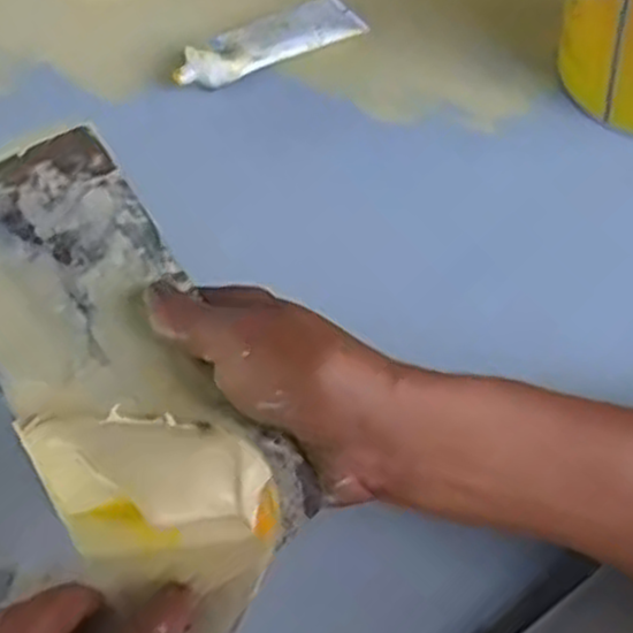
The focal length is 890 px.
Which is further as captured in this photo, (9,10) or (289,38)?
(9,10)

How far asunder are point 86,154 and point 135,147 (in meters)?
0.201

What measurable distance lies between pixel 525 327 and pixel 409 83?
19.9cm

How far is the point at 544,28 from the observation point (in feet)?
2.042

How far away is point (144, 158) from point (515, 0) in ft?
1.000

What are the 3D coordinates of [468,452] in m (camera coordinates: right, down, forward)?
(0.058, 0.050, 0.333)

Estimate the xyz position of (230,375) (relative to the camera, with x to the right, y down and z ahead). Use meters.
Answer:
(-0.032, 0.022, 0.343)

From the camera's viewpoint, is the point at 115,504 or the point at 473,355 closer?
the point at 115,504

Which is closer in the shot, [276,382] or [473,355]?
[276,382]

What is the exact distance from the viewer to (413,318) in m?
0.596

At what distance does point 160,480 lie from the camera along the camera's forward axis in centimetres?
33.6

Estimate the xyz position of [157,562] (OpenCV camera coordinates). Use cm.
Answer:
(-5.7, 8.9, 33.9)

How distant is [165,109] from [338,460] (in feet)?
1.188

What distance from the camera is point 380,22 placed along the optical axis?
25.67 inches

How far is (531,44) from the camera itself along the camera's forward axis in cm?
63.0

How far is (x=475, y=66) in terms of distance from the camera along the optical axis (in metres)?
0.624

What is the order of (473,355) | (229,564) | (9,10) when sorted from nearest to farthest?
(229,564)
(473,355)
(9,10)

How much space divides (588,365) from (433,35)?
276 millimetres

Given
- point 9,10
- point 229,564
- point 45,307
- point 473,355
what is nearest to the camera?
point 229,564

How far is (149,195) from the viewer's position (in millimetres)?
624

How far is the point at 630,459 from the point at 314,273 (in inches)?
12.33

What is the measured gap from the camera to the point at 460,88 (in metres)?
0.607

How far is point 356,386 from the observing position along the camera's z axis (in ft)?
1.075
